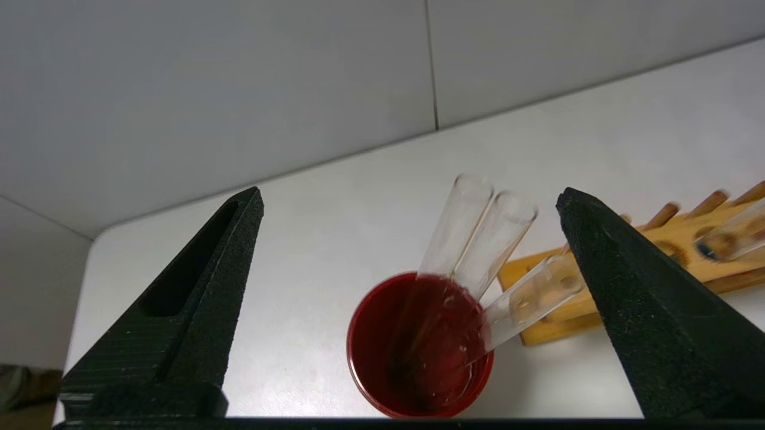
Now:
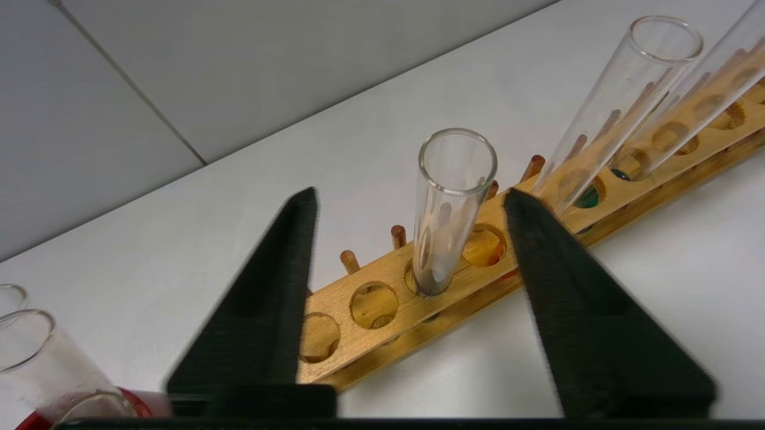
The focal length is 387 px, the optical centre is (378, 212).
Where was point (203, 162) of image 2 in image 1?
[436, 126]
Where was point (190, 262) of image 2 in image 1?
[427, 206]
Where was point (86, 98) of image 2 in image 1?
[395, 59]
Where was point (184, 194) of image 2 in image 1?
[420, 151]
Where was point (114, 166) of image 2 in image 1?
[380, 117]
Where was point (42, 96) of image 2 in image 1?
[372, 54]
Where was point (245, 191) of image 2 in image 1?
[475, 157]
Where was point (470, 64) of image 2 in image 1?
[703, 76]
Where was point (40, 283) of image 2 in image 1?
[302, 201]
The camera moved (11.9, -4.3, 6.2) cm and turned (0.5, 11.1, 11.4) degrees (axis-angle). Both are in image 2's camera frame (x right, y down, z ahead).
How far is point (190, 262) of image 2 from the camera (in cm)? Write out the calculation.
In image 1: (427, 206)
Lens distortion: small
Without the rotation = (427, 206) rotated by (-0.5, -11.1, -11.4) degrees = (350, 207)
Shift in x = 350 − 190 = 160 px
Pixels from centre = 350 − 378 = -28 px
Depth = (focal length × move right − pixels from centre × move ahead) ÷ shift = (387 × 11.9 − (-28) × 6.2) ÷ 160 = (4605.3 − (-173.6)) ÷ 160 = 4778.9 ÷ 160 = 29.9 cm
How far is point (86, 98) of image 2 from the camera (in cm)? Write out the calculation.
In image 1: (395, 59)
Lens distortion: small
Without the rotation = (395, 59) rotated by (-0.5, -11.1, -11.4) degrees = (289, 67)
Shift in x = 289 − 86 = 203 px
Pixels from centre = 289 − 378 = -89 px
Depth = (focal length × move right − pixels from centre × move ahead) ÷ shift = (387 × 11.9 − (-89) × 6.2) ÷ 203 = (4605.3 − (-551.8)) ÷ 203 = 5157.1 ÷ 203 = 25.4 cm
